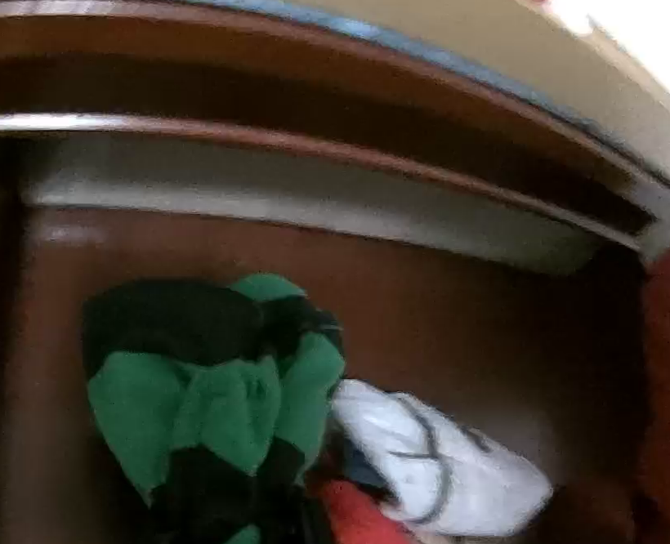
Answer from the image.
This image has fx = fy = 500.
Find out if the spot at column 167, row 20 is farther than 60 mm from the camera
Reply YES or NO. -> YES.
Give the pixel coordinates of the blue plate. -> Can't see any blue plate.
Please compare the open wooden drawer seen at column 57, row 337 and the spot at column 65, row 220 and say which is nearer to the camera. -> open wooden drawer seen at column 57, row 337
